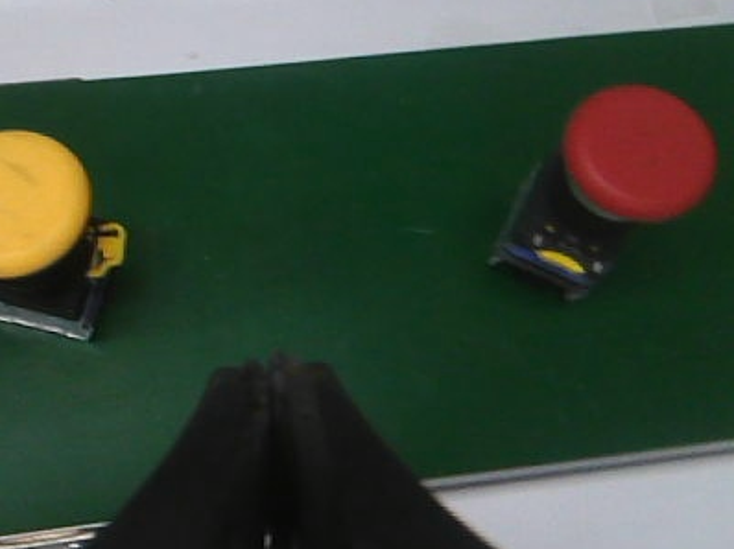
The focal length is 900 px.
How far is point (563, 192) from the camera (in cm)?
25.6
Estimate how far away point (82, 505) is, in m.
0.261
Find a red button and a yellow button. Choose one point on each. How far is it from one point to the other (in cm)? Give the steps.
Red button: at (639, 150), depth ≈ 23.5 cm
Yellow button: at (8, 205), depth ≈ 22.7 cm
Offset across the image ≈ 16.1 cm
Depth offset = 23.5 − 22.7 = 0.8 cm
Total distance = √(offset across the image² + depth offset²) = √(16.1² + 0.8²) = 16.1 cm
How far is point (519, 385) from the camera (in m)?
0.279
